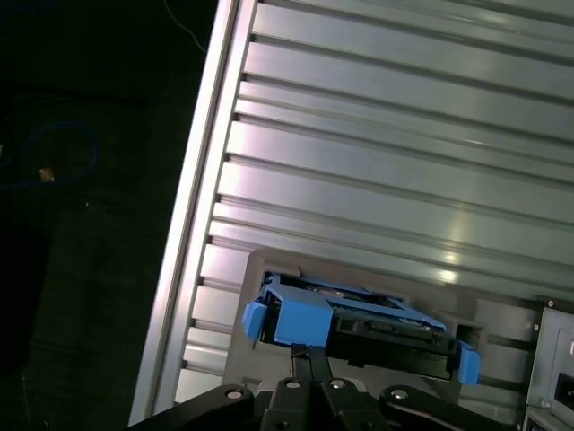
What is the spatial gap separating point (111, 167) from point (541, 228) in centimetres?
119.2

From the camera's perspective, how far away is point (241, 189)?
0.338 meters

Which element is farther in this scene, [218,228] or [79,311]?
[79,311]

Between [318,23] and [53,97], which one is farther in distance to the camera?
[53,97]

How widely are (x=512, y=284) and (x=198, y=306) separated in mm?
299

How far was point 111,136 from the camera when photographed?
3.873 feet

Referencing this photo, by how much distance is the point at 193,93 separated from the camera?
1187 mm

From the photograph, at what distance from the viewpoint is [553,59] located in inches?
13.48

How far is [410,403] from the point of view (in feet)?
0.336

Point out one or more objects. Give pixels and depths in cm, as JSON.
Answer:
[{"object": "fixture plate", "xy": [261, 270], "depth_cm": 31.6}, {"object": "disk", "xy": [377, 328], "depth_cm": 18.0}, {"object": "blue carrier bracket", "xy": [300, 318], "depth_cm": 17.6}]

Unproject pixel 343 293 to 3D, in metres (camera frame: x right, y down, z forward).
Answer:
(0.045, 0.059, 0.285)

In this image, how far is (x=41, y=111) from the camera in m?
1.183

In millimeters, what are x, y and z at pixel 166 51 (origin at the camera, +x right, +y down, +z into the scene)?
(-411, -572, 1197)

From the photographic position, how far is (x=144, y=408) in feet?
1.076

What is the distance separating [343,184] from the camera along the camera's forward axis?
1.109 feet

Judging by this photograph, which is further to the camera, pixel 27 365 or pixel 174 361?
pixel 27 365

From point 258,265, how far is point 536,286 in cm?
26.6

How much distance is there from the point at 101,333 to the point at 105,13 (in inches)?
42.53
